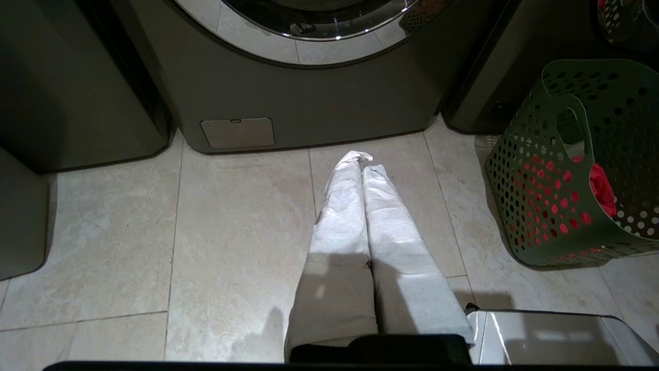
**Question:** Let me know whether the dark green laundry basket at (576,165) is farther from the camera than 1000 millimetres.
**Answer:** Nope

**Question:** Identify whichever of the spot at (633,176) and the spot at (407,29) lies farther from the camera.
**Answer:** The spot at (633,176)

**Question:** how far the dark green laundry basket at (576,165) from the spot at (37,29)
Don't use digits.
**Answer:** Nine hundred twelve millimetres

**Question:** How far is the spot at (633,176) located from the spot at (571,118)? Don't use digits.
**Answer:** Two hundred ninety-seven millimetres

